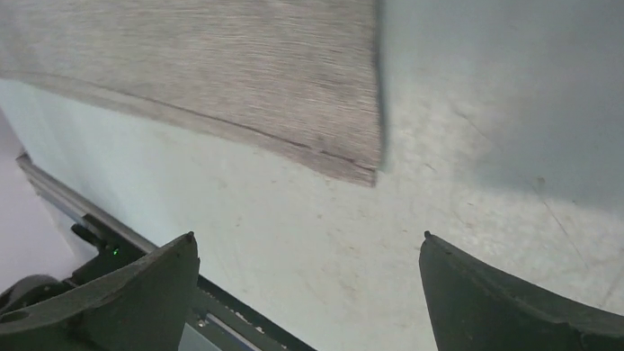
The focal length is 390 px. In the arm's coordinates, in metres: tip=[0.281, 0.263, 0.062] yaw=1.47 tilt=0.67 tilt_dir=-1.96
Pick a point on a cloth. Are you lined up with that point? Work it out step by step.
Cloth: at (234, 59)
Where the gripper would land if lowered straight down: (377, 173)
Gap right in the image ~ -0.088 m
Gap up in the image ~ 0.033 m
Image right, in the arm's axes = (cos(yaw), sin(yaw)) = (cos(1.47), sin(1.47)) = (0.101, 0.995)
Image up, in the arm's axes = (-sin(yaw), cos(yaw)) = (-0.995, 0.101)
Move = gap right * image right + gap up * image up = -0.088 * (0.101, 0.995) + 0.033 * (-0.995, 0.101) = (-0.042, -0.084) m
Goal = tip + move = (0.281, 0.263) + (-0.042, -0.084) = (0.239, 0.179) m
Length of the move = sqrt((-0.042)**2 + (-0.084)**2) = 0.094 m
Lined up (within 0.02 m)? 0.094 >= 0.02, so no
